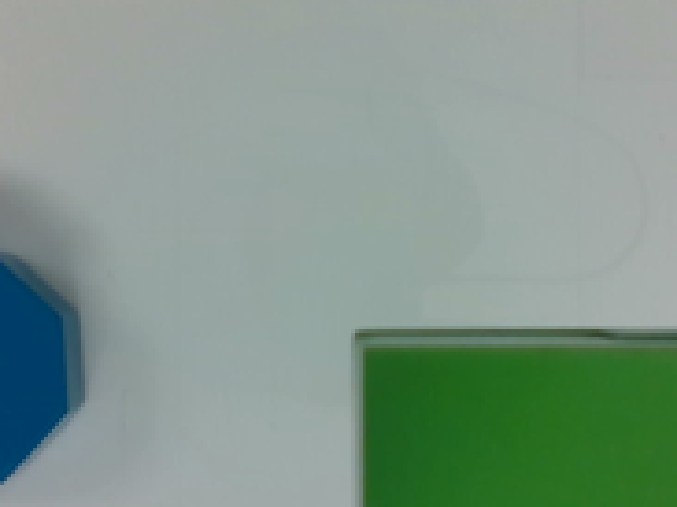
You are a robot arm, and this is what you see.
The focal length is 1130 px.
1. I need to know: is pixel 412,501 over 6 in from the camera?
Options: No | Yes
No
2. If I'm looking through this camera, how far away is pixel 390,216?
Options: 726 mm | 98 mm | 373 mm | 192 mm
373 mm
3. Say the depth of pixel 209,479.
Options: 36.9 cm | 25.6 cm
36.9 cm
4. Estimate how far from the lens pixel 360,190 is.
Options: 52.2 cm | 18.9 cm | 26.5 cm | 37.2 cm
37.2 cm
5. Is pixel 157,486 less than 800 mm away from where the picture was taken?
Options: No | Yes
Yes
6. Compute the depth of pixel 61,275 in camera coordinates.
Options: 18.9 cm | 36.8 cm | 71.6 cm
36.8 cm
